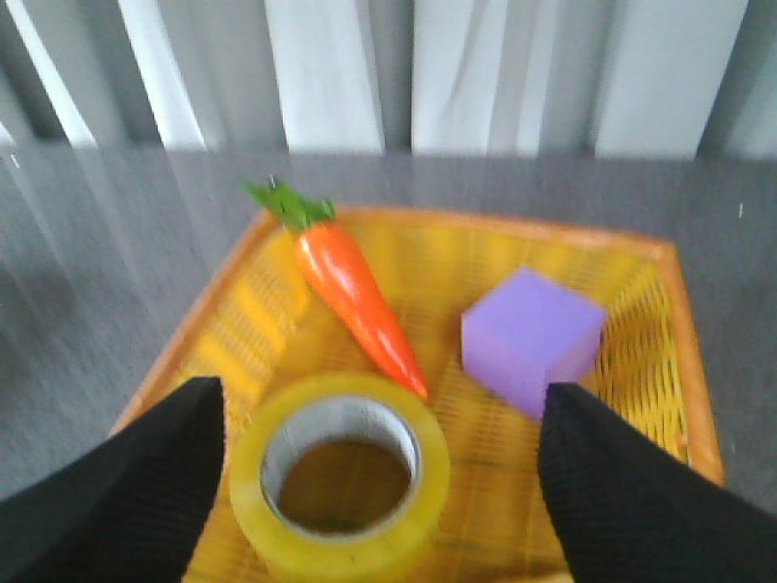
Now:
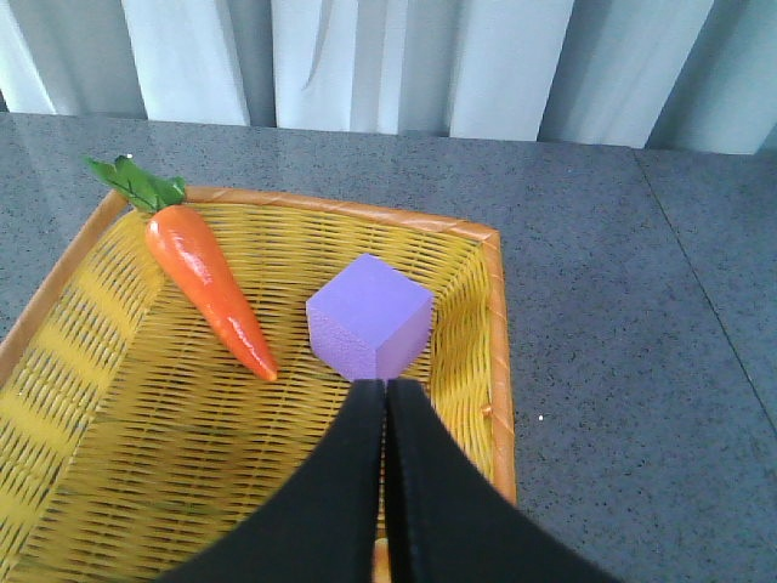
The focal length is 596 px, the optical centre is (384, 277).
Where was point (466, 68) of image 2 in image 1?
[617, 80]
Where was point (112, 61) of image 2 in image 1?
[259, 96]
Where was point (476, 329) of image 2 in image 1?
[656, 350]
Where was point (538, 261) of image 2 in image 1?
[713, 282]
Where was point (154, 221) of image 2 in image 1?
[305, 240]
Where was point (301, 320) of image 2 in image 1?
[449, 336]
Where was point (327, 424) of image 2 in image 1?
[483, 448]
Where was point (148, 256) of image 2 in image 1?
[296, 273]
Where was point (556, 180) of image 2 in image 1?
[723, 196]
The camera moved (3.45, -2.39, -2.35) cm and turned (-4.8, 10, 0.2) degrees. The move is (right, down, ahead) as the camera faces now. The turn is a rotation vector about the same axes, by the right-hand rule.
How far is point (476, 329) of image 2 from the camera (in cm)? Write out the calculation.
Same point in image 1: (656, 350)
Lens distortion: small
Corrected for the turn = (656, 350) rotated by (4.8, -10, -0.2) degrees = (537, 296)
Parallax in x = 537 − 476 = 61 px
Pixels from centre = 537 − 384 = 153 px
Depth = (focal length × move right − pixels from centre × move ahead) ÷ parallax = (596 × 3.45 − 153 × (-2.35)) ÷ 61 = (2056.2 − (-359.55)) ÷ 61 = 2415.75 ÷ 61 = 39.6 cm
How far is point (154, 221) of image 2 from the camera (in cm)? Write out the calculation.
Same point in image 1: (305, 240)
Lens distortion: small
Corrected for the turn = (305, 240) rotated by (4.8, -10, -0.2) degrees = (194, 187)
Parallax in x = 194 − 154 = 40 px
Pixels from centre = 194 − 384 = -190 px
Depth = (focal length × move right − pixels from centre × move ahead) ÷ parallax = (596 × 3.45 − (-190) × (-2.35)) ÷ 40 = (2056.2 − 446.5) ÷ 40 = 1609.7 ÷ 40 = 40.2 cm
